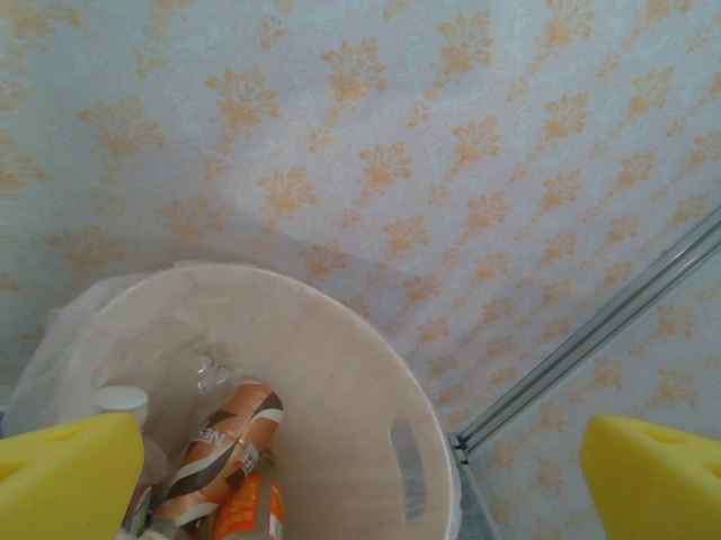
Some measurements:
1. What depth would a depth sensor at the camera report for the orange-brown bottle at column 220, row 444, in inches?
14.8
2. Tell me the distance between the camera and the spot at pixel column 169, row 480. Use inches.
14.8
3. Does the spot at pixel column 110, row 162 or the spot at pixel column 631, row 509 sit farther from the camera?
spot at pixel column 110, row 162
4. closer to camera: the spot at pixel column 72, row 518 or the spot at pixel column 135, row 143?
spot at pixel column 72, row 518
5. Determine the distance from the spot at pixel column 72, row 518 to the orange-brown bottle at column 220, row 444. Use inches.
12.8
6. Please report the distance between the lens and the spot at pixel column 536, row 149. Use inches.
17.9
7. How far away from the viewer does the spot at pixel column 44, row 393 sit, in inches?
8.3
